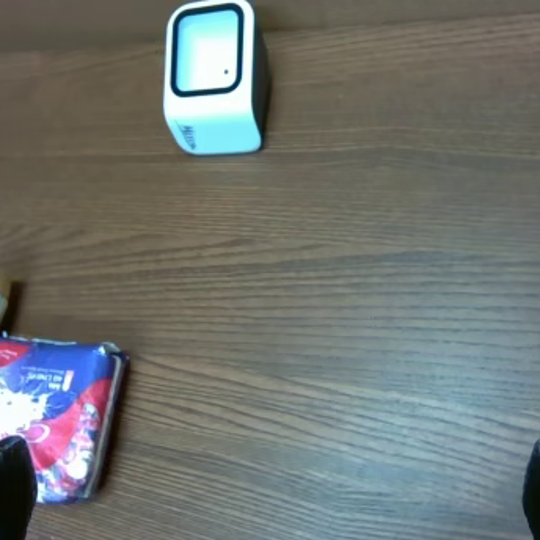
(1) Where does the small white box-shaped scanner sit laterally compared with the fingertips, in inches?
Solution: left: 2.3
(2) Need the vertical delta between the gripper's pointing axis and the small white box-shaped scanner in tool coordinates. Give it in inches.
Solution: up: 1.5
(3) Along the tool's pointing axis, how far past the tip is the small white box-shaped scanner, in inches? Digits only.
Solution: 16.7
